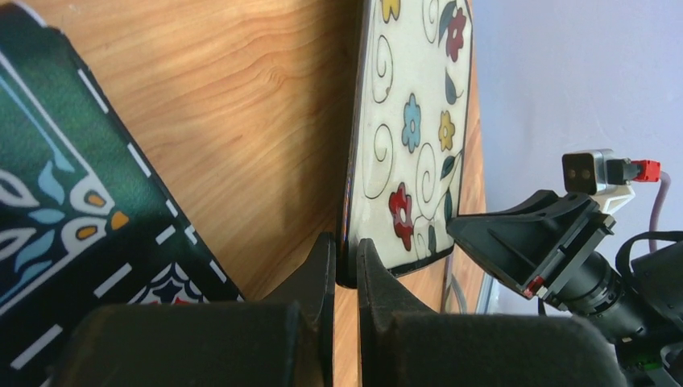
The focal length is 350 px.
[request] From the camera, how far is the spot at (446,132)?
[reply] 28.4 cm
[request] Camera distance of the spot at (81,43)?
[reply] 7.4 cm
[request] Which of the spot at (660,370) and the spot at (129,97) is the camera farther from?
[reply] the spot at (660,370)
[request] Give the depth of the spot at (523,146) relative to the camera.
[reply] 52.5 cm
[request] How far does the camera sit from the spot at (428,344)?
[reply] 3.1 cm
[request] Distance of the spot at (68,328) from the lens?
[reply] 7.1 cm
